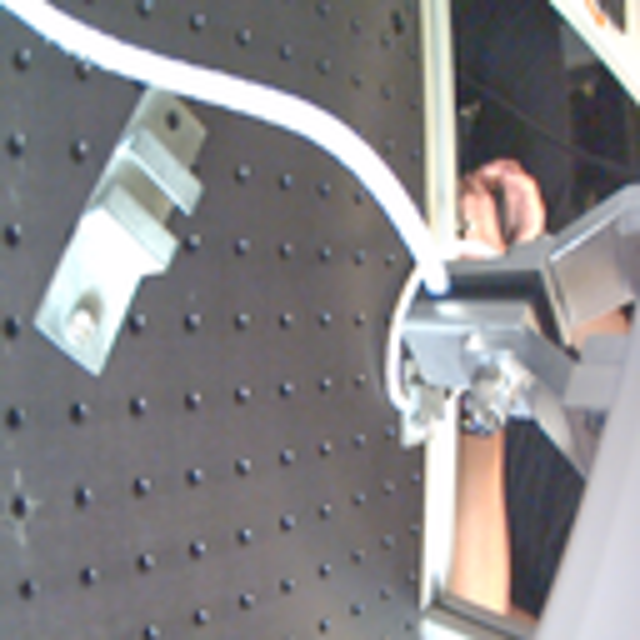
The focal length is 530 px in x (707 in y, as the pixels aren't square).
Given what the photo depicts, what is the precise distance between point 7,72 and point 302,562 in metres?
0.21

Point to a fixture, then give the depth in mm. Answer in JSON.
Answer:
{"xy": [122, 222], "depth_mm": 169}

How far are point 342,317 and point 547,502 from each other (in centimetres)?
37.8

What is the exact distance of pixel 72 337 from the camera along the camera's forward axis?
0.590 feet

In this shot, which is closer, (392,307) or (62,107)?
(62,107)

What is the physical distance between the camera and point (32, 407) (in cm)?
17.4

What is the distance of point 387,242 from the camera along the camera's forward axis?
0.969ft

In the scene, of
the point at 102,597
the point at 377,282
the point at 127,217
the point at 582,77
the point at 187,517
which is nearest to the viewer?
the point at 127,217

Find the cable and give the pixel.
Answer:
[302,122]

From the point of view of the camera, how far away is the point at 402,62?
30.3cm

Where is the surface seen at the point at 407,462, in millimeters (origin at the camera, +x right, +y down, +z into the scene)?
(54, 62, 311)

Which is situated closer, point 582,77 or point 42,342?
point 42,342

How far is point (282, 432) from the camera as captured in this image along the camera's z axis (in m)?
0.25

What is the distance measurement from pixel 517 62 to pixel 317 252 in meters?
0.61

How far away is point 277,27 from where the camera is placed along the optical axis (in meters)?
0.24

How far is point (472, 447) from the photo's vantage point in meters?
0.52

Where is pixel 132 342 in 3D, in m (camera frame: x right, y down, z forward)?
(-0.072, 0.005, 0.199)

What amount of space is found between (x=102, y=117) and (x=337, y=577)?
0.675ft

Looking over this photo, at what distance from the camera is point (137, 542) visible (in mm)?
201
